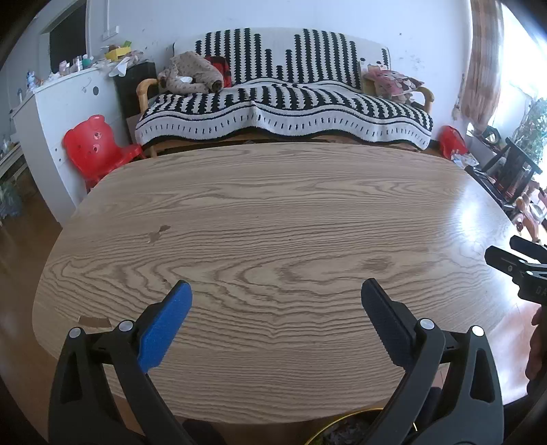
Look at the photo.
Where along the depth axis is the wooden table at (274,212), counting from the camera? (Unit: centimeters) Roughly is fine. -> 32cm.
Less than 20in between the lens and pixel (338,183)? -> Yes.
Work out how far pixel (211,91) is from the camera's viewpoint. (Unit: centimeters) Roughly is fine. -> 91cm.
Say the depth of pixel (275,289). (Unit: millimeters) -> 231mm.
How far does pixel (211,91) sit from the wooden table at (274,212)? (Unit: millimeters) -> 940mm.
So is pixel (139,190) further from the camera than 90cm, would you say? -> No.
